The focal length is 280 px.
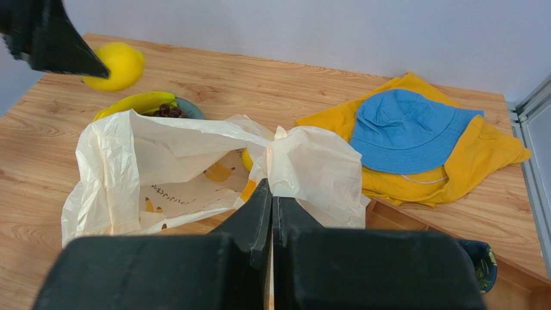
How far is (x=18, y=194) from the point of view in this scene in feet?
1.732

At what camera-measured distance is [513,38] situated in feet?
1.696

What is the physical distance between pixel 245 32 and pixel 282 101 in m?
0.196

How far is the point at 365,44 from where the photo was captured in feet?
1.994

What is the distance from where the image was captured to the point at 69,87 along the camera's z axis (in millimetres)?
680

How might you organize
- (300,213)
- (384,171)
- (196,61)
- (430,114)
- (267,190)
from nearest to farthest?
1. (300,213)
2. (267,190)
3. (384,171)
4. (430,114)
5. (196,61)

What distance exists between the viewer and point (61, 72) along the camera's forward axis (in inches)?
13.30

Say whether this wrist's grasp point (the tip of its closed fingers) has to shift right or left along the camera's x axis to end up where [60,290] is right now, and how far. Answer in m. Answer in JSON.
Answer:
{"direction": "left", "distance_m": 0.023}

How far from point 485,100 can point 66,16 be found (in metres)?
0.772

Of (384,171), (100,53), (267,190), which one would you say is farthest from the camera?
(384,171)

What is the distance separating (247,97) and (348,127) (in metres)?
0.238

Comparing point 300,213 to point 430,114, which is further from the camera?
point 430,114

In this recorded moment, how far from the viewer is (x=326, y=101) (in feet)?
2.052

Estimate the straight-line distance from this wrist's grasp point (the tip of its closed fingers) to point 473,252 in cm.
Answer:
39.6

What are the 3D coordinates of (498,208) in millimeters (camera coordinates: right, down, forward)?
(396, 95, 479)

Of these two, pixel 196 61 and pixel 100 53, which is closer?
pixel 100 53

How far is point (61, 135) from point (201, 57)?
0.370 metres

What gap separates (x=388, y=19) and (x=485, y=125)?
28.8 centimetres

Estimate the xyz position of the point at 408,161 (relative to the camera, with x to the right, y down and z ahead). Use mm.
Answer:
(256, 14, 517)

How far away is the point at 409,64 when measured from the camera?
2.033 feet

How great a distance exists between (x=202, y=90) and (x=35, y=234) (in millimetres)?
424

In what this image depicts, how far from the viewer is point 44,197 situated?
0.522 meters

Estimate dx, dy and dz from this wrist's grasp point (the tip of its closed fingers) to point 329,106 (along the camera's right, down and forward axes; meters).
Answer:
(0.128, -0.124, 0.469)

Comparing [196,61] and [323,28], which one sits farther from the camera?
[196,61]

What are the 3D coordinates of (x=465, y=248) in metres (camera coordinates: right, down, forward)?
(0.278, 0.135, 0.394)

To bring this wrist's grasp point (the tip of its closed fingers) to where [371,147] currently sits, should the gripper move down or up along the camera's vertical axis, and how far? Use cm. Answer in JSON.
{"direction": "up", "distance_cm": 3.0}

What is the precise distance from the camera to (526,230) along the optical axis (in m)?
0.458
